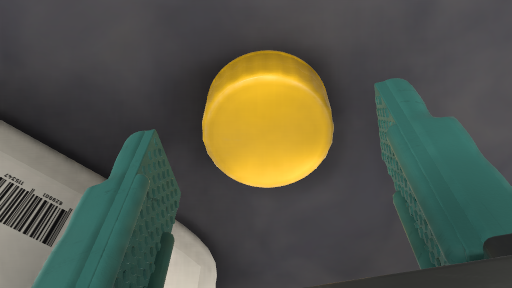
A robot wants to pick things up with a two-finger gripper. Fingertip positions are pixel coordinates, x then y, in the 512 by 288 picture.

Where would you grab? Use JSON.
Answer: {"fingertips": [[178, 116], [357, 110]]}

